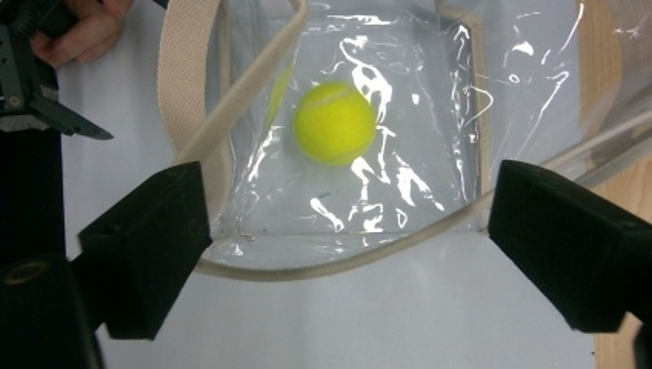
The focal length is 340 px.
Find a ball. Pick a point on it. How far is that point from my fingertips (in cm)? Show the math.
Where the fingertips would meet: at (351, 203), depth ~ 11.2 cm
Ball: at (335, 114), depth ~ 28.2 cm
Forward = object depth - fingertip depth = 28.2 - 11.2 = 17.0 cm
Right of the fingertips ~ 0.0 cm
Down from the fingertips ~ -6.5 cm
Distance = sqrt(forward**2 + right**2 + down**2) = sqrt(17.0**2 + 0.0**2 + (-6.5)**2) = 18.2 cm
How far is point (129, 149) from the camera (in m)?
0.30
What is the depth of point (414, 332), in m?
0.32
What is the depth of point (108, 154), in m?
0.30
